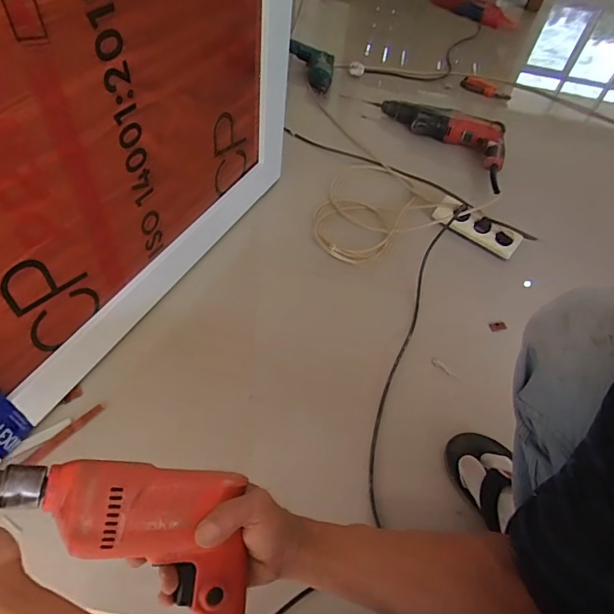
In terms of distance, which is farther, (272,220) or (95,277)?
(272,220)

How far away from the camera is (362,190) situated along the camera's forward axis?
107.0cm

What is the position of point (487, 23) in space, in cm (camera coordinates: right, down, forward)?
(77.1, -121.5, 192.1)

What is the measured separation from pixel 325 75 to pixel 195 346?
0.992m

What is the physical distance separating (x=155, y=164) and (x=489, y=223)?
0.691 metres

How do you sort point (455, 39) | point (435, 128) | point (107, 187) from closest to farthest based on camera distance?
point (107, 187)
point (435, 128)
point (455, 39)

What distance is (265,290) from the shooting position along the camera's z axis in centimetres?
88.5

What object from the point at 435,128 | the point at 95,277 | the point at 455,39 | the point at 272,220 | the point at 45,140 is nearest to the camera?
the point at 45,140

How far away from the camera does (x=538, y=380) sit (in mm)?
382

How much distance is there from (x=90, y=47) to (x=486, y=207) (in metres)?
0.794

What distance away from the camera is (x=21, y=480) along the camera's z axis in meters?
0.349

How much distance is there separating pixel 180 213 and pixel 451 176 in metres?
0.839

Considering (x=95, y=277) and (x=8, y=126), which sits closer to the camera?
(x=8, y=126)

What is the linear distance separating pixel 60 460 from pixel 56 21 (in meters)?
0.541

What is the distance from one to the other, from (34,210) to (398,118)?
1.092 meters

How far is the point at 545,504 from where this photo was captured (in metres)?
0.361

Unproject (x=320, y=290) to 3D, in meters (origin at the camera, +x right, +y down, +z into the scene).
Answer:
(0.026, -0.033, 0.898)

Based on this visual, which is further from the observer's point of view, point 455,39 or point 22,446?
point 455,39

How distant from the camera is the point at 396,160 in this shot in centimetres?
126.1

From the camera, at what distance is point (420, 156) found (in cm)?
128.2

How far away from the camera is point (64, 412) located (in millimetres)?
670

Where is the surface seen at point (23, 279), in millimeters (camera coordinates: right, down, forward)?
(-336, -32, 533)

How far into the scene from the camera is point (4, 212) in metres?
0.465
